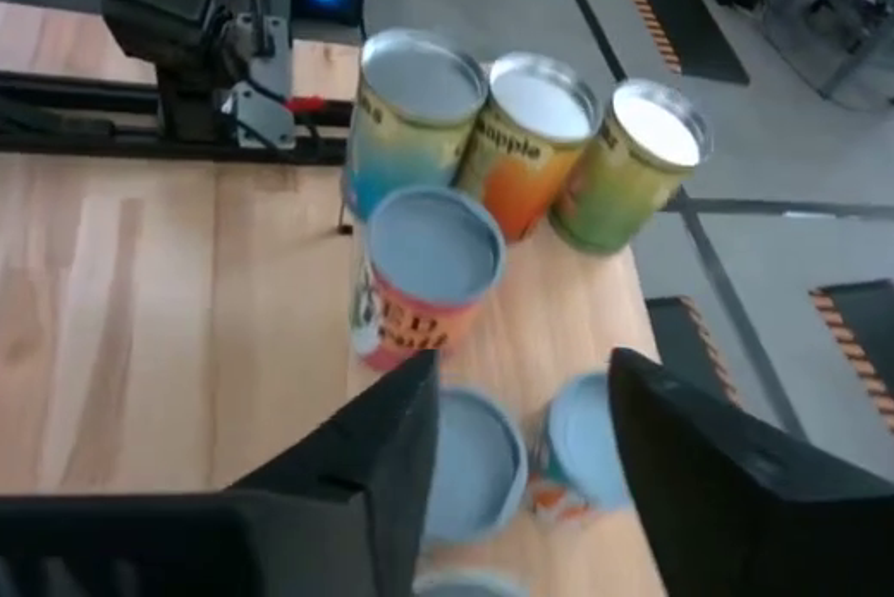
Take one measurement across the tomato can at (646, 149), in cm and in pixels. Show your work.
Actual size ≈ 11.2 cm
Opposite edges: (592, 251), (677, 93)
Size in pixels = √((677 - 592)² + (251 - 93)²) = 179 px
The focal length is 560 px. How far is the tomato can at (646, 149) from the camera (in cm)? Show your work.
Depth = focal length × actual size / size in pixels = 560 × 11.2 / 179 = 35.0 cm
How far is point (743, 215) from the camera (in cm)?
211.1
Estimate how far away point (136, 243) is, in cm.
44.9
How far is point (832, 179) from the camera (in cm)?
243.9
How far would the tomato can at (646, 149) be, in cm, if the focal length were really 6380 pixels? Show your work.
Depth = focal length × actual size / size in pixels = 6380 × 11.2 / 179 = 399.2 cm
